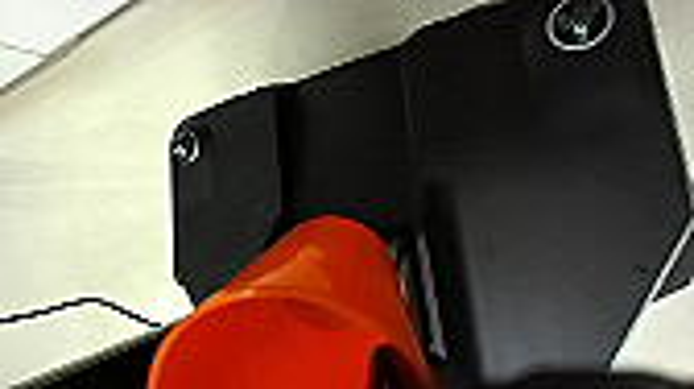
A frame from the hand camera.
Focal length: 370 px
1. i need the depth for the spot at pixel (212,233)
57.2 cm.
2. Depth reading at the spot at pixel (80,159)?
121.7 cm.
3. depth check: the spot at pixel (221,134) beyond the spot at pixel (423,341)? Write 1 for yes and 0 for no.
1
